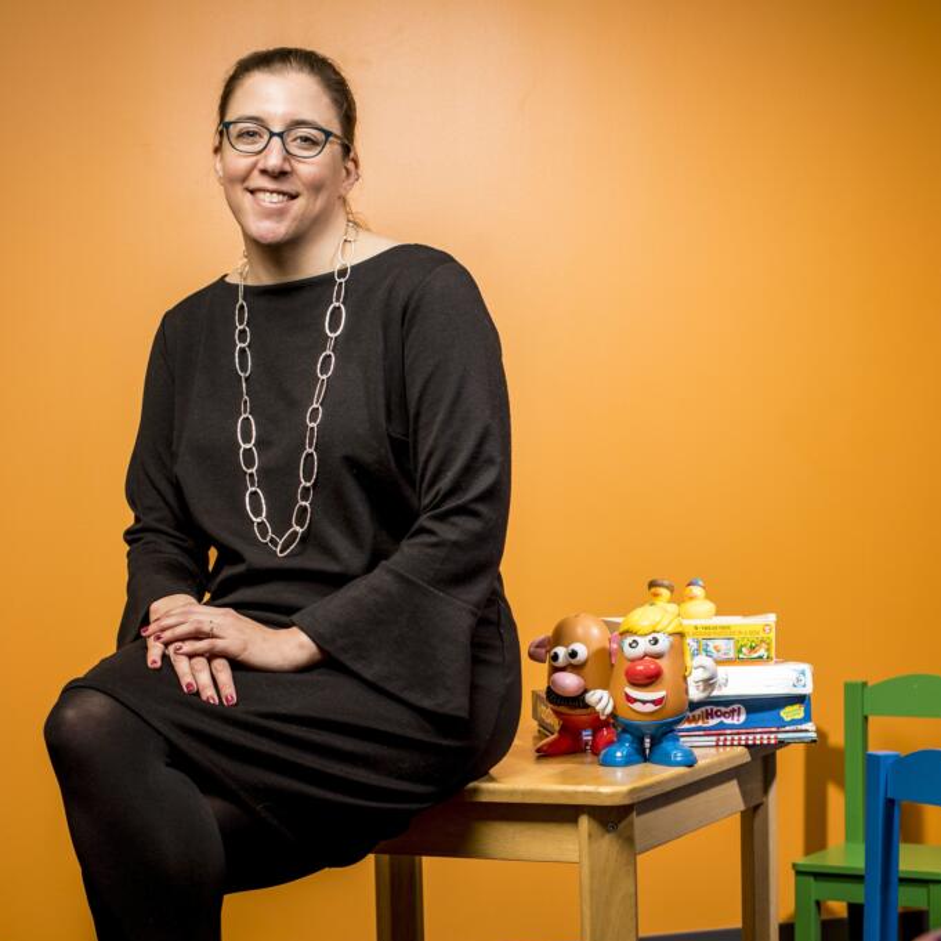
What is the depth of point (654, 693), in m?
2.299
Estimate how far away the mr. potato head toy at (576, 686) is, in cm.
237.5
